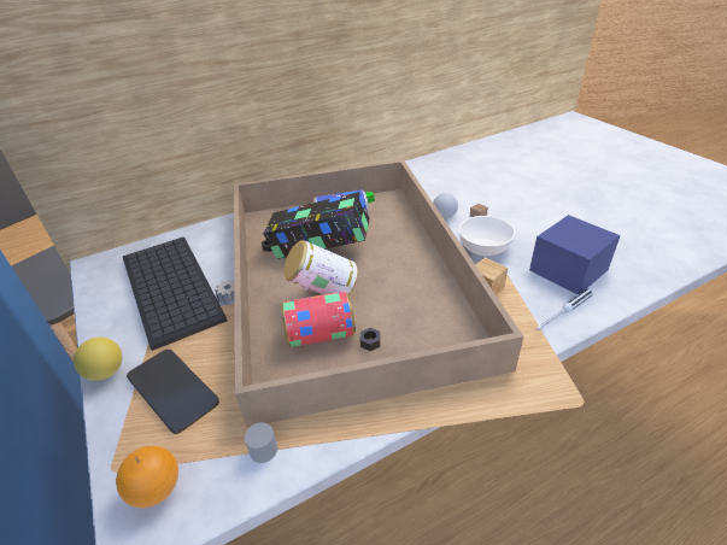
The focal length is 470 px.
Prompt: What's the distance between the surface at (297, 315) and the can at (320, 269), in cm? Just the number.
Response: 9.6

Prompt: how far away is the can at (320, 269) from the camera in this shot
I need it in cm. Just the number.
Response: 77.7

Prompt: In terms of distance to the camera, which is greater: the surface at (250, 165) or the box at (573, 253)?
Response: surface at (250, 165)

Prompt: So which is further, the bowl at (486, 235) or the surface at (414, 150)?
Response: surface at (414, 150)

